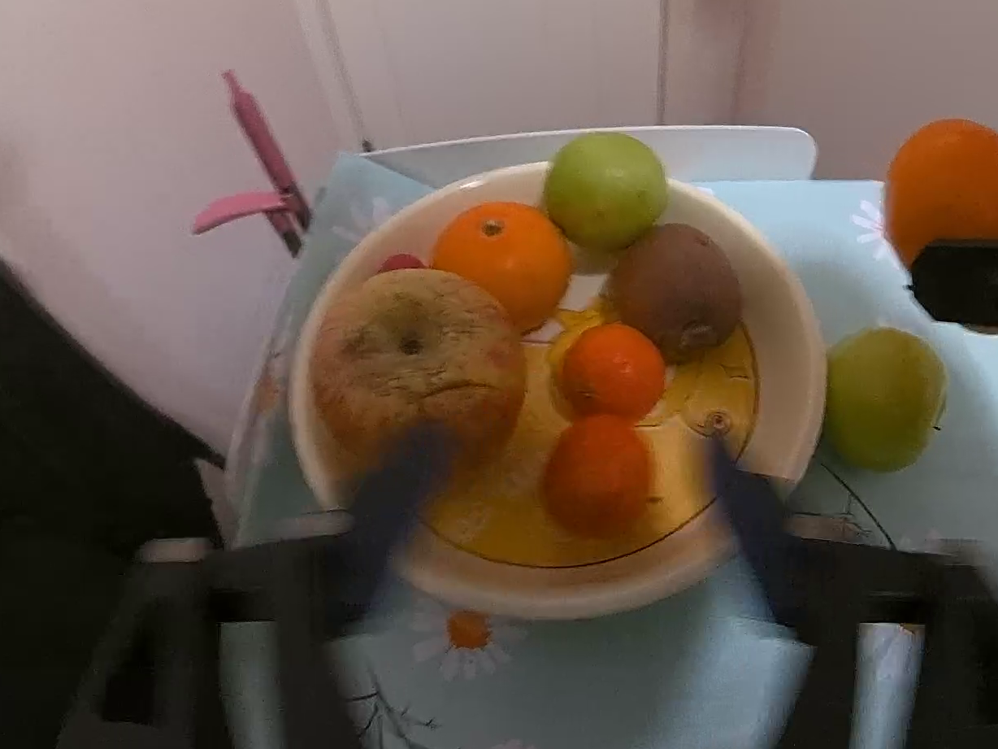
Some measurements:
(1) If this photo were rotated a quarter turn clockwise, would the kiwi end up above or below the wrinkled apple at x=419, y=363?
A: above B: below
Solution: B
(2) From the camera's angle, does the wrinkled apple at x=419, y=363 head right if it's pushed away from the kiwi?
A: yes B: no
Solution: B
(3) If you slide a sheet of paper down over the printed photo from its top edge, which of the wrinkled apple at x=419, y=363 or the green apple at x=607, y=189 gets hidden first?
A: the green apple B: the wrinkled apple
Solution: A
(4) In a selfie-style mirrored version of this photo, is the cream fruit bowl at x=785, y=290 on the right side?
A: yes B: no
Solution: B
